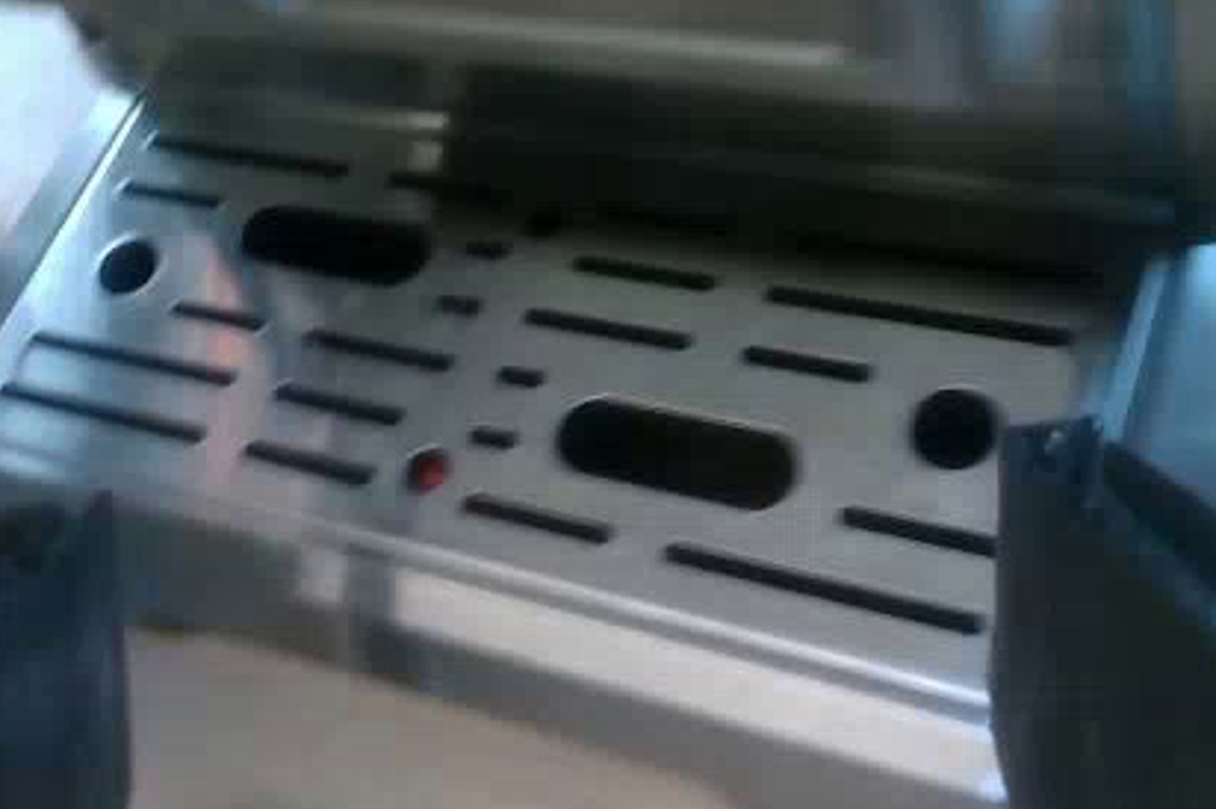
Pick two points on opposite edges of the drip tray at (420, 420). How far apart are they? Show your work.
Actual size ≈ 11.7 cm
Edge pixels: (435, 688), (548, 202)
Apparent size = √((548 - 435)² + (688 - 202)²) = 499 px
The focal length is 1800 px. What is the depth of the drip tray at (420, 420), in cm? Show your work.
Distance = focal length · actual size / apparent size = 1800 · 11.7 / 499 = 42.2 cm
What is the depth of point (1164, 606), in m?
0.09
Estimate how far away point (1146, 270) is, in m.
0.38
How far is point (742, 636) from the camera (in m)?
0.36
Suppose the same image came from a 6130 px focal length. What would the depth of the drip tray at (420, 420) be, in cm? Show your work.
Distance = focal length · actual size / apparent size = 6130 · 11.7 / 499 = 143.7 cm
